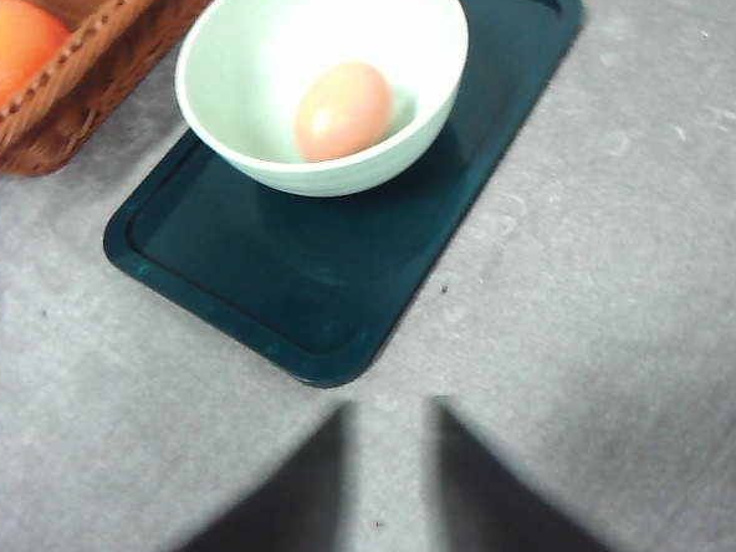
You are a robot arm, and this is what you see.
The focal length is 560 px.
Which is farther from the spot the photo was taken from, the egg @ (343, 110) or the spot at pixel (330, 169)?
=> egg @ (343, 110)
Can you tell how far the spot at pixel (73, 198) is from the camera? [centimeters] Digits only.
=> 32.8
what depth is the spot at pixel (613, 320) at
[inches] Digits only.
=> 9.7
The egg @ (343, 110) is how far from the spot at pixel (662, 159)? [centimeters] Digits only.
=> 15.8
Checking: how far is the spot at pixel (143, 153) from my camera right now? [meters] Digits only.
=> 0.333
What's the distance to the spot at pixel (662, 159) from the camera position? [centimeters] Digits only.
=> 27.5
